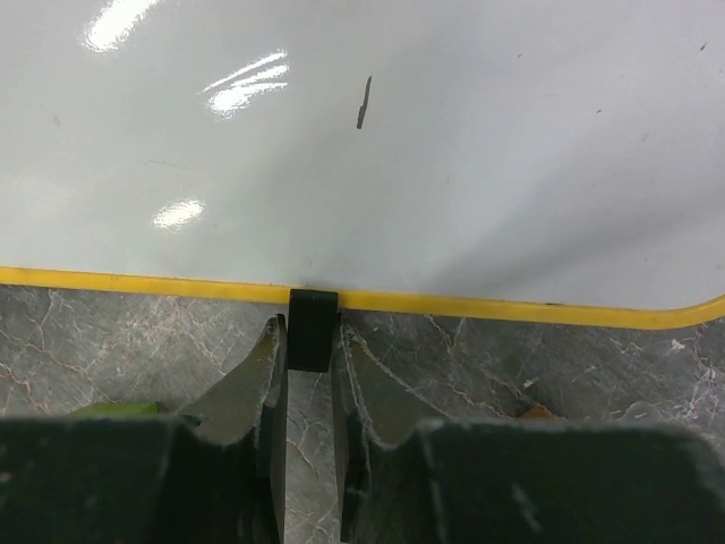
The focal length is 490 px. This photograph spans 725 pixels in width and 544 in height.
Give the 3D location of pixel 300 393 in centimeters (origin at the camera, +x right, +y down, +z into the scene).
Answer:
(-2.1, 4.1, 16.3)

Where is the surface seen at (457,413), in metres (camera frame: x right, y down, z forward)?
(0.031, 0.046, 0.164)

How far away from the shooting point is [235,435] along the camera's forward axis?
0.064m

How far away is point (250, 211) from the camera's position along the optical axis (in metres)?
0.153

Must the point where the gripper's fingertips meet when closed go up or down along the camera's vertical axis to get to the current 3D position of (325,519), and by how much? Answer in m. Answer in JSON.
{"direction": "down", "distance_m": 0.066}

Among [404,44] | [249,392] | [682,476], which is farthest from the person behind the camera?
[404,44]

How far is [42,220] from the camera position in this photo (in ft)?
0.497

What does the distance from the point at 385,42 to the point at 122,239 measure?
4.02 inches

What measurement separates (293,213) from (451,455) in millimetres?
126

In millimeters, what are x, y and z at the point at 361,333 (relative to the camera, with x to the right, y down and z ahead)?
(-1, 20, 164)

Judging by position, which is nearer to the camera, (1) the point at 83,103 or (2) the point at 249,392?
(2) the point at 249,392

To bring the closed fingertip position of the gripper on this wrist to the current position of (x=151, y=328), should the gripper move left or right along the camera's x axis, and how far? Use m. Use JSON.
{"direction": "left", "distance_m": 0.058}

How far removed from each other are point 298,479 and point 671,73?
0.550 feet

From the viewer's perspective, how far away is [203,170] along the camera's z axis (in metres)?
0.150

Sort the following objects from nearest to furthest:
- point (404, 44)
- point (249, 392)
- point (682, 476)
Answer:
point (682, 476), point (249, 392), point (404, 44)

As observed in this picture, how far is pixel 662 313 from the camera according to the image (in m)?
0.161

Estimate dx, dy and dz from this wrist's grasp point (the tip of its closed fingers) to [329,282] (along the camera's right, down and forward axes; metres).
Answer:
(0.004, -0.014, 0.008)

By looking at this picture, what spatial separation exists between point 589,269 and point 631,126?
0.141ft

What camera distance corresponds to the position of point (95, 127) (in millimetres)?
149

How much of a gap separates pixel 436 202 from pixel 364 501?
0.107 metres

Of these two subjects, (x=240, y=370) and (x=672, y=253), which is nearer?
(x=240, y=370)

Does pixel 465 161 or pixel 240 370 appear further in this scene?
pixel 465 161

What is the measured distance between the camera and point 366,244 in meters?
0.155

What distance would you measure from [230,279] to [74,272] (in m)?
0.053

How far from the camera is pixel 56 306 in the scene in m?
0.163

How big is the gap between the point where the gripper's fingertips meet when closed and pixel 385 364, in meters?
0.030

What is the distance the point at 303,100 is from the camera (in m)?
0.147
